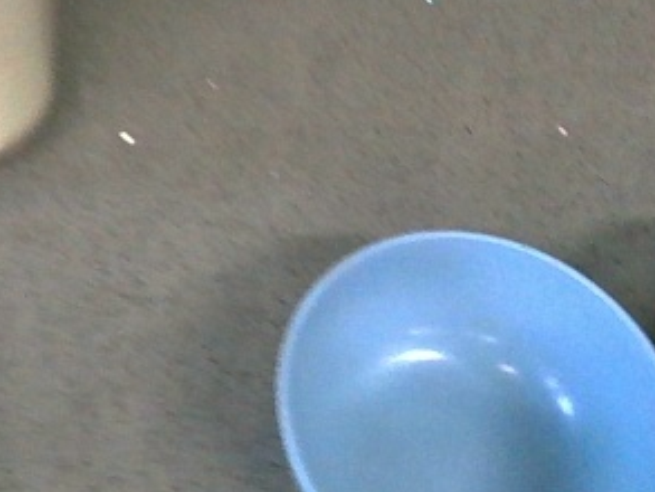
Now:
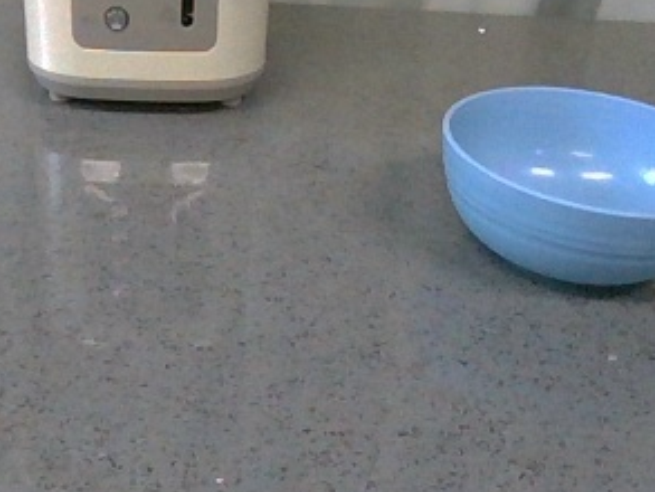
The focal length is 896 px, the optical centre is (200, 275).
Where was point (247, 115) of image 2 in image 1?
[33, 168]
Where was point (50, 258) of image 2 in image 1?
out of view
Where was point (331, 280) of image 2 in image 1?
out of view
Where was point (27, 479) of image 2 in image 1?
out of view
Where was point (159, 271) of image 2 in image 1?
out of view
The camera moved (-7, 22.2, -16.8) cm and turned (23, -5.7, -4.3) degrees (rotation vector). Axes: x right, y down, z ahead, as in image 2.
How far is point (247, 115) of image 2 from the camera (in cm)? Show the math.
In image 1: (33, 168)
Lens distortion: small
Without the rotation = (33, 168) rotated by (-23, 5.7, 4.3) degrees = (116, 525)
Disparity in y = 525 - 115 = 410 px
Pixels from centre = 525 - 275 = 250 px
Depth = (focal length * move down - pixels from centre * move ahead) / disparity = (896 * 22.2 - 250 * (-16.8)) / 410 = (19891.2 - (-4200)) / 410 = 24091.2 / 410 = 58.8 cm
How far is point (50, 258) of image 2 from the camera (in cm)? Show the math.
In image 1: out of view, so can't triangulate
Estimated depth ≈ 42.8 cm
